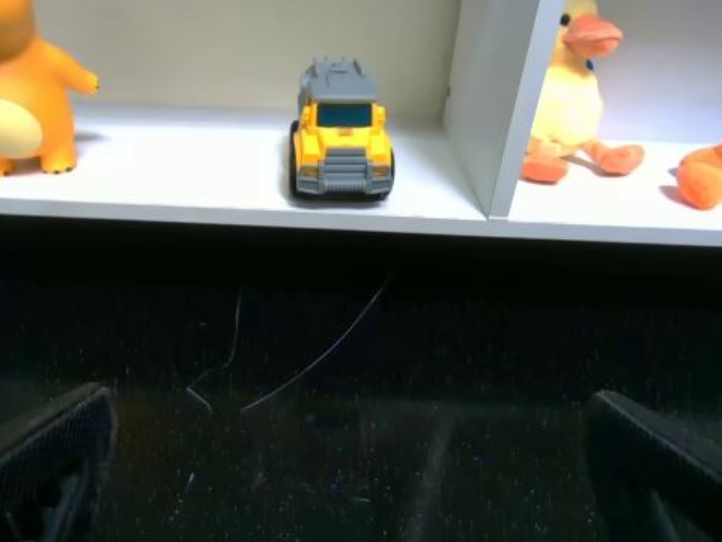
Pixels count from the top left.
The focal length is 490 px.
Operator: What's the front-to-back distance from the spot at pixel column 29, row 494 to the spot at pixel column 50, row 377, relative to the camera (cm)? Reply in plain English.
Robot: Along the optical axis, the spot at pixel column 50, row 377 is offset behind the spot at pixel column 29, row 494 by 21.8 cm.
Operator: What's the front-to-back distance from the spot at pixel column 473, row 456 to the spot at pixel column 634, row 276, relative to the camera (cm)? Reply in plain English.
Robot: Along the optical axis, the spot at pixel column 634, row 276 is offset behind the spot at pixel column 473, row 456 by 16.6 cm.
Operator: What's the front-to-back distance from the spot at pixel column 348, row 173 to the spot at pixel column 84, row 134, relative to the camera (cm)? Reply in plain English.
Robot: Along the optical axis, the spot at pixel column 84, row 134 is offset behind the spot at pixel column 348, row 173 by 10.6 cm.
Operator: Distance of the spot at pixel column 312, row 211 from the lens (cm)? Reply in plain English.
Robot: Seen from the camera, the spot at pixel column 312, row 211 lies at a depth of 29.2 cm.
